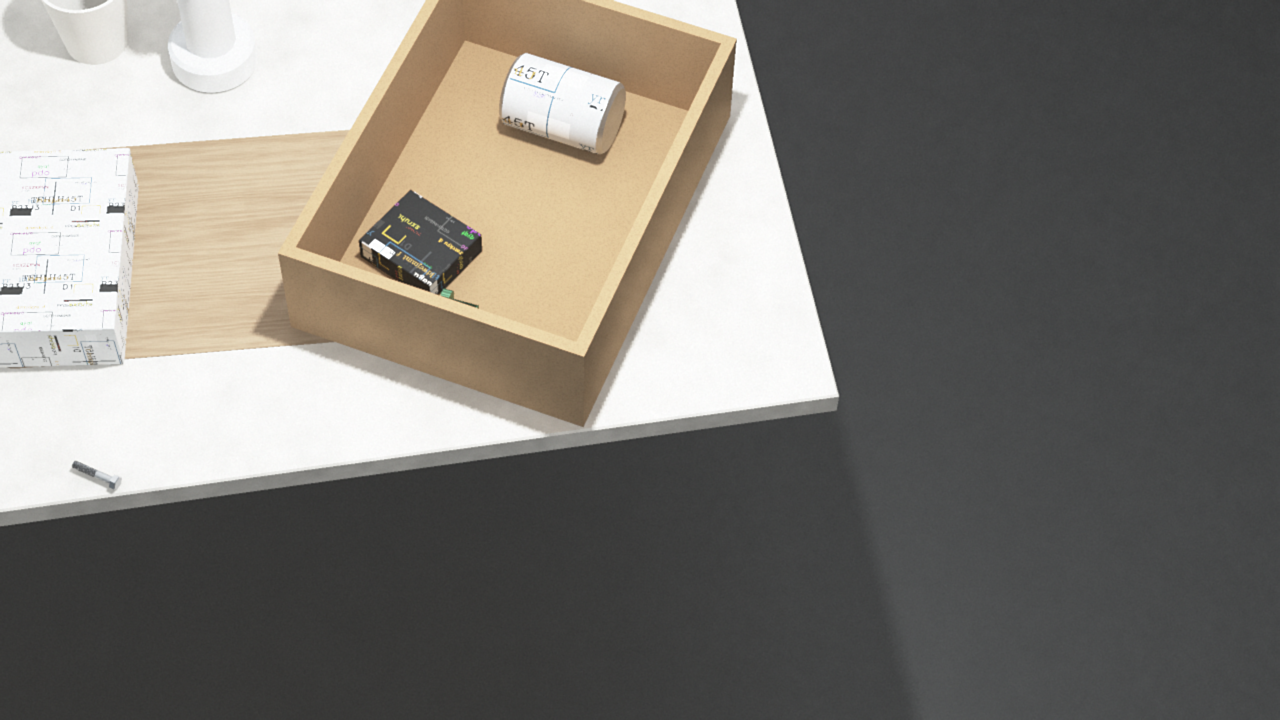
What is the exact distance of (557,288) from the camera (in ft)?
7.495

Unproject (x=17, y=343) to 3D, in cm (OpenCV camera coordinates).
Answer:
(-57.5, -1.5, 219.1)

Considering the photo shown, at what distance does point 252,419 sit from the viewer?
220.0cm

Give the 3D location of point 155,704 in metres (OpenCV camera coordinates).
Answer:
(-0.550, 0.391, 2.693)

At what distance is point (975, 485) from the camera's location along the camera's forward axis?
9.438ft

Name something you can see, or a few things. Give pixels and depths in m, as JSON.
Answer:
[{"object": "bolt", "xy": [98, 474], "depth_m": 2.153}]

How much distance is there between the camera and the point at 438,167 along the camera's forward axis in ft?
7.747

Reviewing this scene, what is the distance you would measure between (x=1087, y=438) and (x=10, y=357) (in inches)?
52.87

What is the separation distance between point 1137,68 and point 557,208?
121.1 cm

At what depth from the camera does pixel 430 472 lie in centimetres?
286.9

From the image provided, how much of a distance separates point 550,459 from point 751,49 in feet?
2.319

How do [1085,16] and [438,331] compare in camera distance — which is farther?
[1085,16]

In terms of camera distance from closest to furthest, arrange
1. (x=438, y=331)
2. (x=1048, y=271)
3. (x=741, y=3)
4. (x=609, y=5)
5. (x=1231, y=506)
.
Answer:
(x=438, y=331) < (x=609, y=5) < (x=1231, y=506) < (x=1048, y=271) < (x=741, y=3)

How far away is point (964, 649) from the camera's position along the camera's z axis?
9.040ft

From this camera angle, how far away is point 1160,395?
2.954 meters

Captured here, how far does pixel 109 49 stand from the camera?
241.3cm

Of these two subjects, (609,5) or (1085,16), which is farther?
(1085,16)

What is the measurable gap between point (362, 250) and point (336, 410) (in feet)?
0.564
